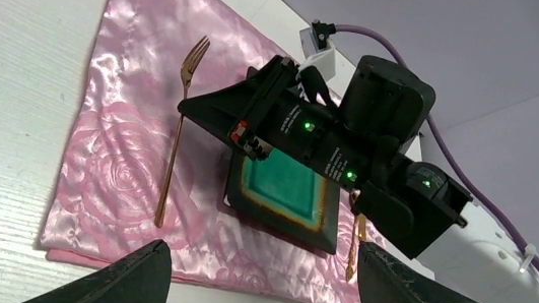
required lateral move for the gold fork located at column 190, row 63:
Left
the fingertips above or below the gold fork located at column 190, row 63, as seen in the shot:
Below
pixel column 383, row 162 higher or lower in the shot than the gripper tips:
Higher
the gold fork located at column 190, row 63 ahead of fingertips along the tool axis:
33.3 centimetres
